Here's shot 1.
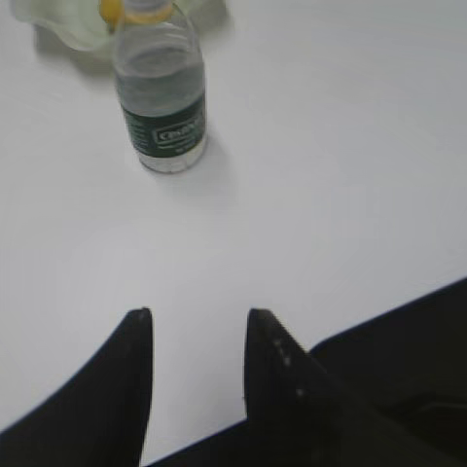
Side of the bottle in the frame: left.
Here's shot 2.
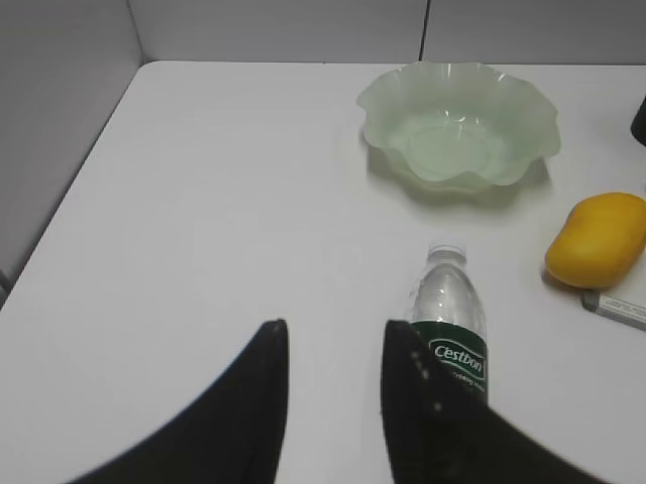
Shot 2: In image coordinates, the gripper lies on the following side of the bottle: left.
